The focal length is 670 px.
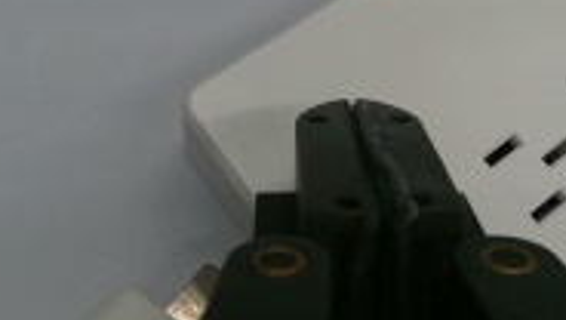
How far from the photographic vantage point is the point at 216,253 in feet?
0.440

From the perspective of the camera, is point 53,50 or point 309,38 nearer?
point 309,38

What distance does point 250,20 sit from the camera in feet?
0.497

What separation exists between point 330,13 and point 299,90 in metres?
0.017

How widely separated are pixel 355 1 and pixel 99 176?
2.45 inches

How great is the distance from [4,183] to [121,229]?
2.6 centimetres

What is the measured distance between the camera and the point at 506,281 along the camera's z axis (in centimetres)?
6.9

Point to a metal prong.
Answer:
[192,300]

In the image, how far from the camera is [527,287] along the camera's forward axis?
6.7 cm

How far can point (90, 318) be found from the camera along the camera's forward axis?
9.9 cm

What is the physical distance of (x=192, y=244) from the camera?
135 millimetres

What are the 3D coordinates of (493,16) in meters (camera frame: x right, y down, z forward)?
(0.041, -0.028, 0.127)

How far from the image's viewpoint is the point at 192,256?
134mm

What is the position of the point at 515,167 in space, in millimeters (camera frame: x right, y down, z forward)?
(42, 1, 118)

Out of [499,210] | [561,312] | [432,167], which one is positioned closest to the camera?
[561,312]

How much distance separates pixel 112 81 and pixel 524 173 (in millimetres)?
86

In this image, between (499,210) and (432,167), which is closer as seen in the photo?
(432,167)

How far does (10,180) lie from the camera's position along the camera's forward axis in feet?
0.449
